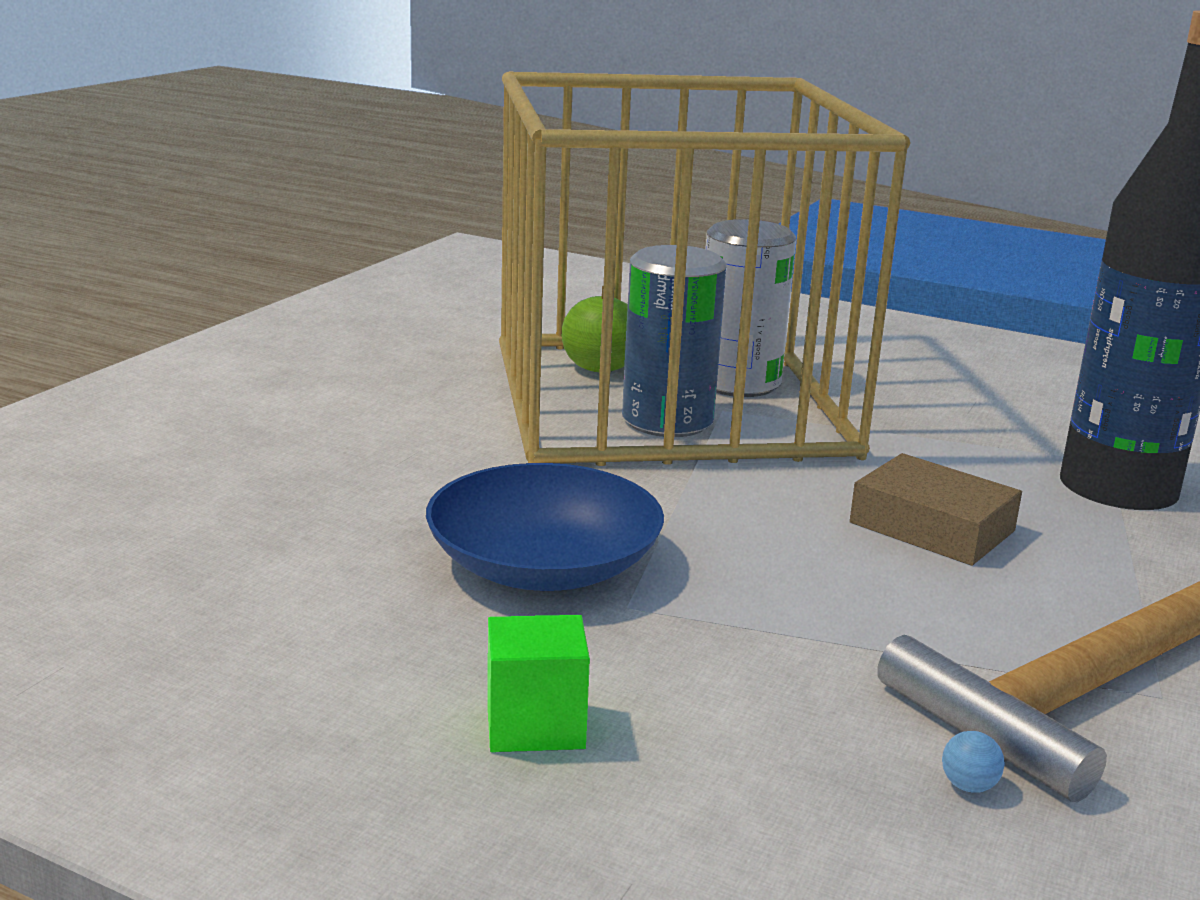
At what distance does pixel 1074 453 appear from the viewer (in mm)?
881

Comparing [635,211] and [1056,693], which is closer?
[1056,693]

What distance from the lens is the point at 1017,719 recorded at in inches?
23.66

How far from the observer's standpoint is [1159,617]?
27.16 inches

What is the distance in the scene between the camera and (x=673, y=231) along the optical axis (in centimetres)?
107.5

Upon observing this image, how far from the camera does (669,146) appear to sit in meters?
0.812

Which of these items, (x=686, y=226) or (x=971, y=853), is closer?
(x=971, y=853)

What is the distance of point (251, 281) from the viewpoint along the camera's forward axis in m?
3.323

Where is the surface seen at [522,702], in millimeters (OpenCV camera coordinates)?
(-34, 111, 594)

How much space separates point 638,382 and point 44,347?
2.254 metres

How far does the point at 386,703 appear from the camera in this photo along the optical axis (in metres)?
0.635

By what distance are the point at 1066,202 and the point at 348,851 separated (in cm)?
412.3

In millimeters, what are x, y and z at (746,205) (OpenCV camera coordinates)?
(466, -777, 4286)

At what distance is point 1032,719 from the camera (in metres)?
0.599

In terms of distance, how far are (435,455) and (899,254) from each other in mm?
1858

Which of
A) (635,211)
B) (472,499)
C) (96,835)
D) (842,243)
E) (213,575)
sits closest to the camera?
(96,835)

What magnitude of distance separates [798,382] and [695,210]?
10.565 feet
